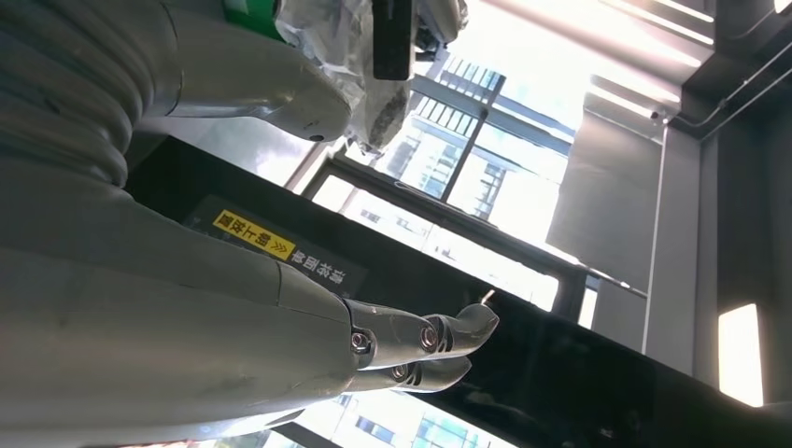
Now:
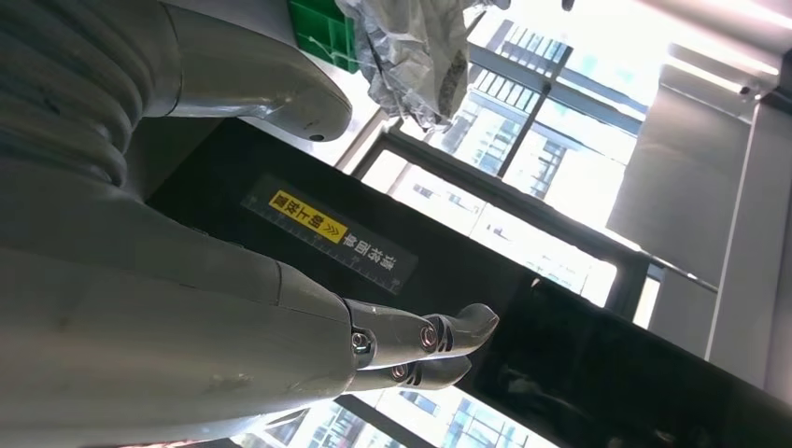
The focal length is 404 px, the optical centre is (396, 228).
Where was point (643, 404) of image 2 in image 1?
[591, 401]
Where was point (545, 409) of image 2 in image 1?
[503, 414]
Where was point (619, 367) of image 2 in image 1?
[568, 367]
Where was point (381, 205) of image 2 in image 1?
[332, 223]
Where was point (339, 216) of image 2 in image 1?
[287, 233]
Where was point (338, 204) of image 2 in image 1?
[287, 223]
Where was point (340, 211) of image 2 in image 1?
[289, 229]
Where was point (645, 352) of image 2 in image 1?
[593, 351]
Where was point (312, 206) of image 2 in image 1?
[259, 225]
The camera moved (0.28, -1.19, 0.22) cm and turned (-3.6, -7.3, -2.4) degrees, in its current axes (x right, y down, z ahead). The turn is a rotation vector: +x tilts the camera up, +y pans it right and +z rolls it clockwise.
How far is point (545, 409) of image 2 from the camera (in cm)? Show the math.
Same point in image 1: (503, 414)
Lens distortion: small
Corrected for the turn = (503, 414) rotated by (3.6, 7.3, 2.4) degrees = (549, 396)
Parallax in y = 396 - 409 = -13 px
Pixels from centre = 396 - 228 = 168 px
Depth = (focal length × move down - pixels from centre × move ahead) / parallax = (404 × (-1.19) - 168 × 0.22) / (-13) = (-480.76 - 36.96) / (-13) = -517.72 / (-13) = 39.8 cm
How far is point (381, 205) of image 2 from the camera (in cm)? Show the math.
Same point in image 1: (332, 223)
Lens distortion: small
Corrected for the turn = (332, 223) rotated by (3.6, 7.3, 2.4) degrees = (385, 196)
Parallax in y = 196 - 205 = -9 px, too small to triangulate
Depth ≈ 47.3 cm
